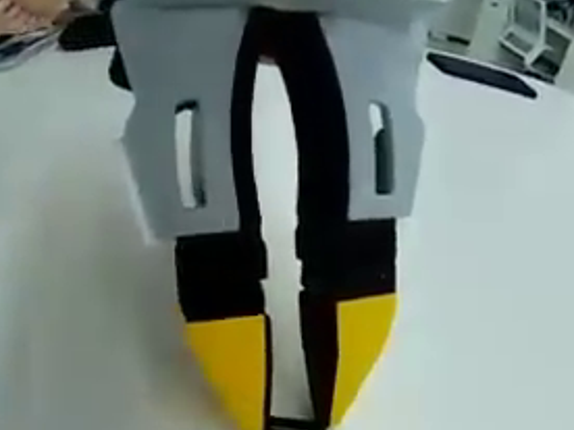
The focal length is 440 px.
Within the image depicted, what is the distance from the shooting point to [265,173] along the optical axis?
24.6cm

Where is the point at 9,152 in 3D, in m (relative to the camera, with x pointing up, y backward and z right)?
(0.050, -0.245, -0.178)

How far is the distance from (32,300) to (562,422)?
225 mm

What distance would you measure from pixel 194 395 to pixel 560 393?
151 millimetres

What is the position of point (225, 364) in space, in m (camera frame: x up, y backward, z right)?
(-0.037, -0.106, -0.016)

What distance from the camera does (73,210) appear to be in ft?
0.666

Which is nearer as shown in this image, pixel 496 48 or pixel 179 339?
pixel 179 339

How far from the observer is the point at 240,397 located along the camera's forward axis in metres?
0.108

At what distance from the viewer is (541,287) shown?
203 mm

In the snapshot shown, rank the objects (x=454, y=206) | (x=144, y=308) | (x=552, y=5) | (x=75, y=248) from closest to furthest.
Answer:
(x=144, y=308)
(x=75, y=248)
(x=454, y=206)
(x=552, y=5)

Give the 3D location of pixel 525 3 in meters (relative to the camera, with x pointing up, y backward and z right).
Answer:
(1.470, -2.325, 1.493)

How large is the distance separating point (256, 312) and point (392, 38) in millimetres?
80

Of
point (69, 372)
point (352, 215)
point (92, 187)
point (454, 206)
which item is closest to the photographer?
point (352, 215)

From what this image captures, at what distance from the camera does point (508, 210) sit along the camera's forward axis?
25.6 centimetres

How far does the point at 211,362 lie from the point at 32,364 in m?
0.081

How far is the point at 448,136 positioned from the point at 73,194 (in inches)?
10.55

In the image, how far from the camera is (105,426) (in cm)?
12.0

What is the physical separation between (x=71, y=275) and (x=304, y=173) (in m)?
0.114

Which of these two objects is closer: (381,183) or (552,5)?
(381,183)

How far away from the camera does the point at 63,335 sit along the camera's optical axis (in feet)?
0.478

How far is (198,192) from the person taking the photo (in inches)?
3.96

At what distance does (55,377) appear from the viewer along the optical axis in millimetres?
132

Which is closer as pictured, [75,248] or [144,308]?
[144,308]
